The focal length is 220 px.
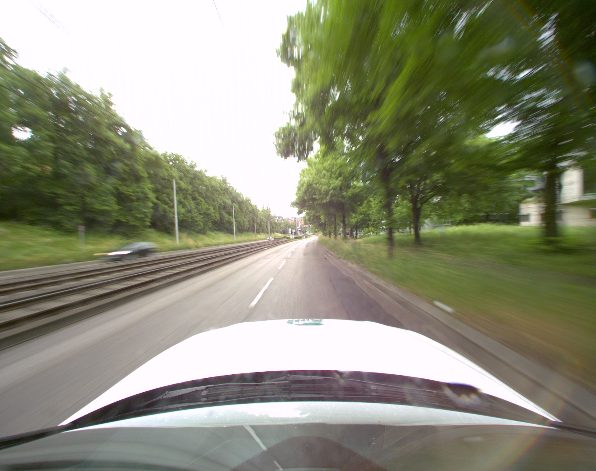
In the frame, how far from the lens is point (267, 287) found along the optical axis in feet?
22.2

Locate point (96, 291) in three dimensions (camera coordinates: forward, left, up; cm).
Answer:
(700, 646, -177)

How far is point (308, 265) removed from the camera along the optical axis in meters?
11.7

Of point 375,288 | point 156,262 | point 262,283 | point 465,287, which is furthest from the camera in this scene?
point 156,262

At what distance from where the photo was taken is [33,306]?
18.1ft

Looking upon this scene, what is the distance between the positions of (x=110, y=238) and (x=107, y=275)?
2027cm

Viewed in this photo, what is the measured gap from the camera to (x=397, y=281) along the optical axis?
5.98 metres

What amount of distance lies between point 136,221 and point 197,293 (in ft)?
91.2

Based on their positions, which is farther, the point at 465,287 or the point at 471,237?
the point at 471,237

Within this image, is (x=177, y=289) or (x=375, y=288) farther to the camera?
(x=177, y=289)

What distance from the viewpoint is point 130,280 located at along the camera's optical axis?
28.2 feet

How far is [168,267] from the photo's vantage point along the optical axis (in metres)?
12.6

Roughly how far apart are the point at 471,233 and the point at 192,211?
148 ft

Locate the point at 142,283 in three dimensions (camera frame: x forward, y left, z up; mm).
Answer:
(8291, 5932, -1820)

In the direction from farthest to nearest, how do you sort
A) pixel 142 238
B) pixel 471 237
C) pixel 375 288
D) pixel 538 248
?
1. pixel 142 238
2. pixel 471 237
3. pixel 538 248
4. pixel 375 288

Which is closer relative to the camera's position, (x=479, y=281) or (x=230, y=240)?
(x=479, y=281)

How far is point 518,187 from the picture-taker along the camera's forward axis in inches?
603

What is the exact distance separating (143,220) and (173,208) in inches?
405

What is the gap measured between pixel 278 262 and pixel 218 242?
3999cm

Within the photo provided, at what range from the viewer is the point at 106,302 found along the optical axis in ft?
16.7

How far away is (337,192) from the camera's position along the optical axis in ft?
56.0

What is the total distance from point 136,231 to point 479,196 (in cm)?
3525

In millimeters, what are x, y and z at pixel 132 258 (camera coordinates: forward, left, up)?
(17203, 13126, -1822)
